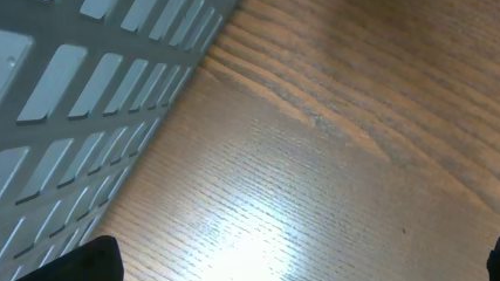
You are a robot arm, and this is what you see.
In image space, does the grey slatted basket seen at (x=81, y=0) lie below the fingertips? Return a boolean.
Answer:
false
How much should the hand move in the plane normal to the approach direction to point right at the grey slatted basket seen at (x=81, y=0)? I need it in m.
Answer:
0.067 left, 0.056 up
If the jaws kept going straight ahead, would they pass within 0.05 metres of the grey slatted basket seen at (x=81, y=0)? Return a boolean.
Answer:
false
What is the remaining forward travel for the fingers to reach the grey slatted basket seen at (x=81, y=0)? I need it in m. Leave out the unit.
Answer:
0.049
